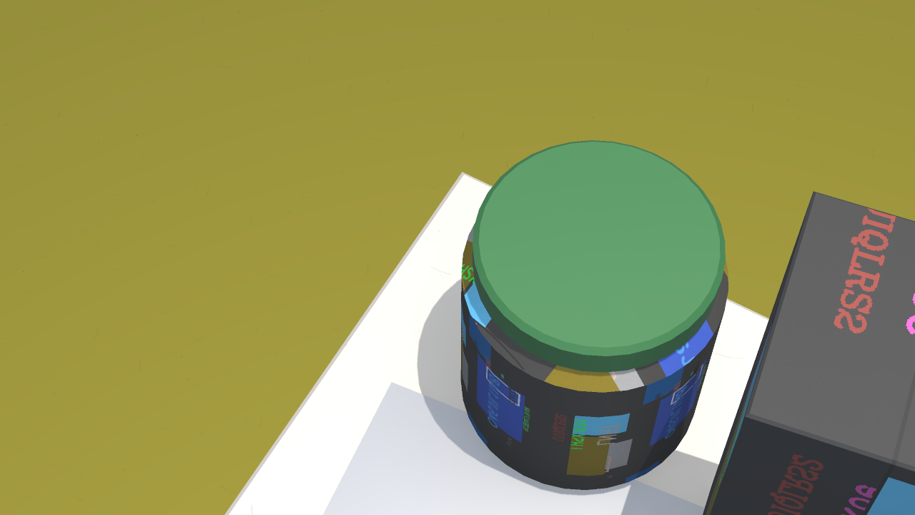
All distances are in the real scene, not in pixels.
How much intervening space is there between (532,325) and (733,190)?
1043mm

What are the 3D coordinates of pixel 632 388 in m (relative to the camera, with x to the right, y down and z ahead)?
(0.056, 0.042, 0.508)

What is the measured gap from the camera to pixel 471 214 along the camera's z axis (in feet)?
2.114

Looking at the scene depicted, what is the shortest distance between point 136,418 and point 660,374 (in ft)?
3.110

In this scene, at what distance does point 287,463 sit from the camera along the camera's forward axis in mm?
589

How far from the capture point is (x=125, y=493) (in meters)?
1.352

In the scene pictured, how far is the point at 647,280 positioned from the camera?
50.6cm

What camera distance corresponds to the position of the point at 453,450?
0.590 m

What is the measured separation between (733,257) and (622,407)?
3.200 ft

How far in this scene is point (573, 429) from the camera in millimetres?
533

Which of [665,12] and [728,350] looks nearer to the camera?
[728,350]

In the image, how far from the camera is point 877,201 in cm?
150.4

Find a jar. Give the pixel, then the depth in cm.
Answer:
[590, 312], 50.0 cm

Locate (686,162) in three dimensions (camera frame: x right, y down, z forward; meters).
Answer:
(0.218, -0.090, 1.526)

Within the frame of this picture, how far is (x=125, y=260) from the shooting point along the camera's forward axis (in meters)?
1.470

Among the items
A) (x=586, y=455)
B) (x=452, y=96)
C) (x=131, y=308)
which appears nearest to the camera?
(x=586, y=455)

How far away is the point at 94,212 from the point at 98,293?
8.8 cm
